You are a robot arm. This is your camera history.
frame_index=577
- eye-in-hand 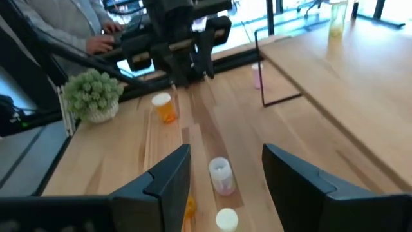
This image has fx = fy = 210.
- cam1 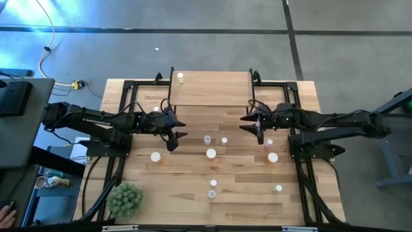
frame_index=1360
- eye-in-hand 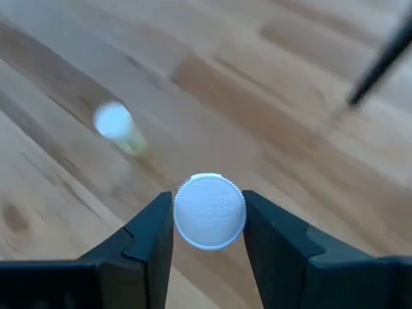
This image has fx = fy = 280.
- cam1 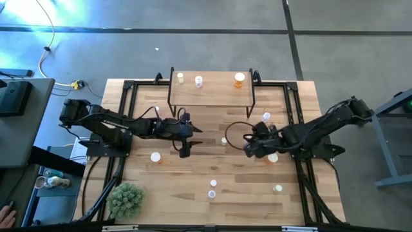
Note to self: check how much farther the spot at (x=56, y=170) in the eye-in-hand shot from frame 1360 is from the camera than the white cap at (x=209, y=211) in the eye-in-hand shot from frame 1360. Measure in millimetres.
About 164 mm further away.
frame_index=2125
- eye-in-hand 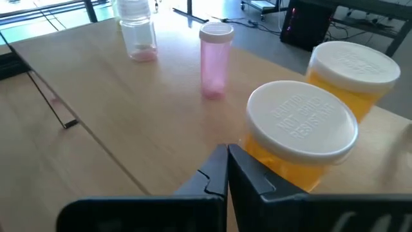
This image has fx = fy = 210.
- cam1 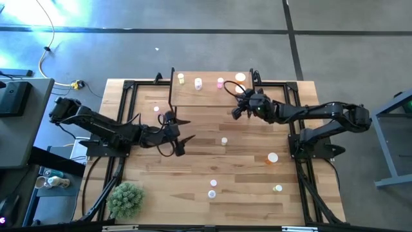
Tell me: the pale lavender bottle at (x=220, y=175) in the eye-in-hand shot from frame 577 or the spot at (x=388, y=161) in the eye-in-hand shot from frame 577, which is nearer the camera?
Pretty sure it's the spot at (x=388, y=161) in the eye-in-hand shot from frame 577.
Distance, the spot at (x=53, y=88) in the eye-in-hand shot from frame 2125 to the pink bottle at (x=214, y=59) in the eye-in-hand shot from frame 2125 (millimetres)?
It's about 159 mm.
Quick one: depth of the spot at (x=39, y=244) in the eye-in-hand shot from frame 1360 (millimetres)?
The camera is 238 mm from the spot at (x=39, y=244) in the eye-in-hand shot from frame 1360.
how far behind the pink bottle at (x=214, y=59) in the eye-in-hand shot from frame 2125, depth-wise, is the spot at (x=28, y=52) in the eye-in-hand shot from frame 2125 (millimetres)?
About 79 mm further away.
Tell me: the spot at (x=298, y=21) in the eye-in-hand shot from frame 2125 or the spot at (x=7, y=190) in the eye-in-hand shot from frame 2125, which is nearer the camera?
The spot at (x=7, y=190) in the eye-in-hand shot from frame 2125, it seems.
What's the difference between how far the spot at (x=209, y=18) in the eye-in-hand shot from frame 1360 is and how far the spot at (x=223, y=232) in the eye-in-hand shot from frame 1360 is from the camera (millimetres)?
Roughly 204 mm.
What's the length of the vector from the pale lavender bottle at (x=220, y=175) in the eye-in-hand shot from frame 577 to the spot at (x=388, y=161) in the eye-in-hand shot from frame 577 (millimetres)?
Approximately 199 mm.
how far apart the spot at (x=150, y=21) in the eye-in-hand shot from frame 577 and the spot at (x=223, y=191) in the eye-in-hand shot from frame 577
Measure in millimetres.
Just about 294 mm.
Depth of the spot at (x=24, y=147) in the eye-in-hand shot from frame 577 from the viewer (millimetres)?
Roughly 2078 mm.
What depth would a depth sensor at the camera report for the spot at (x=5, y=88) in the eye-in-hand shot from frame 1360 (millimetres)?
About 293 mm from the camera.
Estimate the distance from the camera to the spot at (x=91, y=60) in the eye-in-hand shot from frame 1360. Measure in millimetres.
Roughly 294 mm from the viewpoint.
